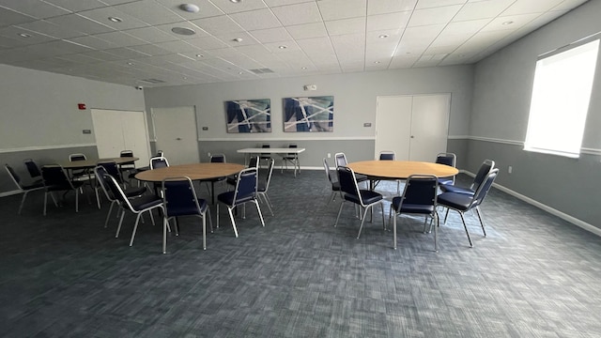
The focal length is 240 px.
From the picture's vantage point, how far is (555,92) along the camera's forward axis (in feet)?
12.5

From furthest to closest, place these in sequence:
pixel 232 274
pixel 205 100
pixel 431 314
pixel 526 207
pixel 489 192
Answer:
pixel 205 100 → pixel 489 192 → pixel 526 207 → pixel 232 274 → pixel 431 314

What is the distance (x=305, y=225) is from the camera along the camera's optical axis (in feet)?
11.2

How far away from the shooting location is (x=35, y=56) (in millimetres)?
4848

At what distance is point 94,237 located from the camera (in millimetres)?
3221

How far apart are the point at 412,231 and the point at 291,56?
426 centimetres

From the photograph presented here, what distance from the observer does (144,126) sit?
8.81 meters

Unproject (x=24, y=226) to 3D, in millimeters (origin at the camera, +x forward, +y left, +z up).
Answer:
(3646, 4172, -874)

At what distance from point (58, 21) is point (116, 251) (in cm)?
323

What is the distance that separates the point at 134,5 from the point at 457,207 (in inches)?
178

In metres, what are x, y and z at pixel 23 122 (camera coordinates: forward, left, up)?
(5.70, 6.54, 1.10)

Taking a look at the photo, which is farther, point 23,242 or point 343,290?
point 23,242

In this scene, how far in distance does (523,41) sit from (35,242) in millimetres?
8234

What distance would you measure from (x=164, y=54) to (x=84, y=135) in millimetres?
4289

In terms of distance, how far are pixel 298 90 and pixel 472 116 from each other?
495 centimetres

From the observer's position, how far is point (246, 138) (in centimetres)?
824

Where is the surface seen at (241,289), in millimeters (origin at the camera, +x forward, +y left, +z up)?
(2094, 510, -1049)

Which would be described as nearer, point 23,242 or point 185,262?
point 185,262

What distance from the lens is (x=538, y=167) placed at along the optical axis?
3951 mm

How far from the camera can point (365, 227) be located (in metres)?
3.31

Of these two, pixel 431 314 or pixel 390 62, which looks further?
pixel 390 62

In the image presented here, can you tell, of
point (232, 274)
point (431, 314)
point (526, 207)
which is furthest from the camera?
point (526, 207)

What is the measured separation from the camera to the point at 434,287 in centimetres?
206
